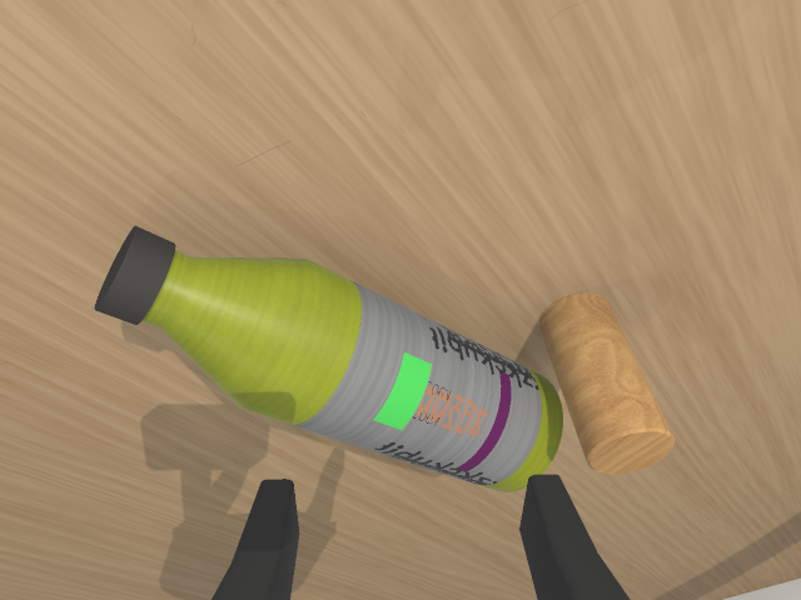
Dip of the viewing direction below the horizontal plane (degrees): 44 degrees
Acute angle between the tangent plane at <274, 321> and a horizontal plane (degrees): 56 degrees
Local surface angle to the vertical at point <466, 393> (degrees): 33 degrees
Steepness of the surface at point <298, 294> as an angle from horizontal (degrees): 79 degrees
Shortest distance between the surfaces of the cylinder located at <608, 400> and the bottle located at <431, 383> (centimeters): 0.7cm
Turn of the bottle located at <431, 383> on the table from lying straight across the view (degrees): 39 degrees
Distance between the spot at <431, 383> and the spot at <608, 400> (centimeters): 6.9cm
